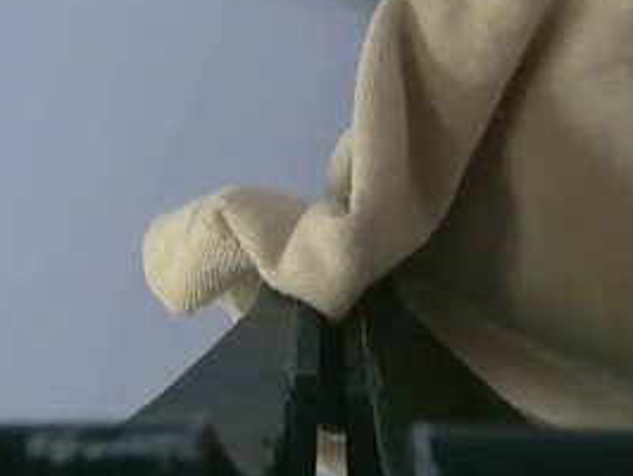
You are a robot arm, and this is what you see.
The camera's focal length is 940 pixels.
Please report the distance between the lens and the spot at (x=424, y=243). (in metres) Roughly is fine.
0.14 m, roughly.

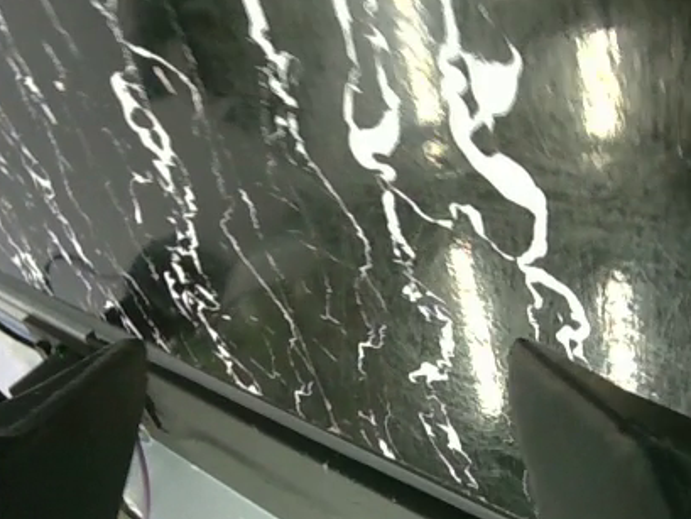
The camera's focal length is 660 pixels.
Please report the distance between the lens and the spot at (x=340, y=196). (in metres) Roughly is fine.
0.23 m, roughly.

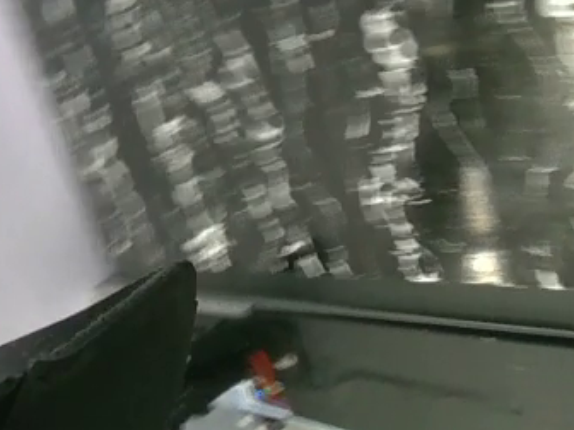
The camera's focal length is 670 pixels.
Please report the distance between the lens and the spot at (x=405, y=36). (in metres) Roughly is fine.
0.44 m, roughly.

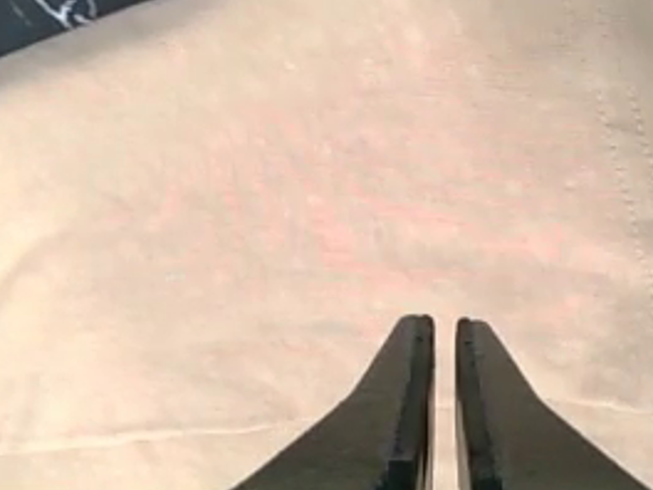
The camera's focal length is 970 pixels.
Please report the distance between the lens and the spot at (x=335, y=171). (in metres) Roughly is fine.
0.23 m, roughly.

